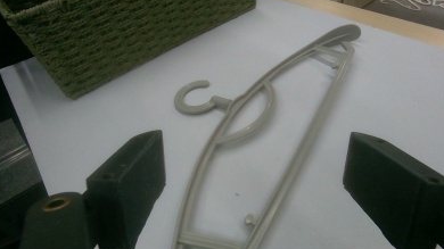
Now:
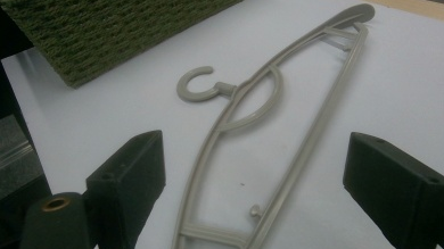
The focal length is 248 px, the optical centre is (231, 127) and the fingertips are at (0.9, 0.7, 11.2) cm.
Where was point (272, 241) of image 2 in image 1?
[266, 248]
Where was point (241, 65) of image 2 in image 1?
[236, 79]
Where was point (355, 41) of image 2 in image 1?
[343, 59]
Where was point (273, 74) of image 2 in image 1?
[266, 89]
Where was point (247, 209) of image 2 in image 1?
[242, 218]
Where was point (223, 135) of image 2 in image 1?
[219, 148]
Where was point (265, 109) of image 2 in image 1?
[259, 122]
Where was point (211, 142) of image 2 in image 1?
[207, 153]
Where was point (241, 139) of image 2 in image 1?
[236, 151]
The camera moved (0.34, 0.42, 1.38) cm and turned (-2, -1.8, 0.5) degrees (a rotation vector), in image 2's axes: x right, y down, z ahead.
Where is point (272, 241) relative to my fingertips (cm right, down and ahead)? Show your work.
Same point in image 1: (266, 248)
Lens distortion: small
Without the rotation = (266, 248) rotated by (2, 1.8, -0.5) degrees = (274, 238)
Shift in y = 238 - 241 = -3 px, too small to triangulate
Depth by eye ≈ 18.7 cm
Right of the camera = (x - centre x) · depth / focal length = (272 - 231) · 18.7 / 248 = 3.1 cm
Down from the camera = (y - centre y) · depth / focal length = (241 - 127) · 18.7 / 248 = 8.6 cm
Offset = (right, down, depth) - fingertips = (3.1, 8.6, 18.7) - (0.9, 0.7, 11.2) = (2.2, 7.9, 7.5) cm
Would the fingertips close on that exact spot? no
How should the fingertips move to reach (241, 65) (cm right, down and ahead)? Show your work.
Same point in image 1: (236, 79)
Lens distortion: small
Without the rotation = (236, 79) rotated by (2, 1.8, -0.5) degrees = (243, 70)
Shift in y = 70 - 65 = 5 px, too small to triangulate
Depth by eye ≈ 32.9 cm
Right of the camera = (x - centre x) · depth / focal length = (241 - 231) · 32.9 / 248 = 1.3 cm
Down from the camera = (y - centre y) · depth / focal length = (65 - 127) · 32.9 / 248 = -8.2 cm
Offset = (right, down, depth) - fingertips = (1.3, -8.2, 32.9) - (0.9, 0.7, 11.2) = (0.4, -8.9, 21.7) cm
Would the fingertips close on that exact spot? no
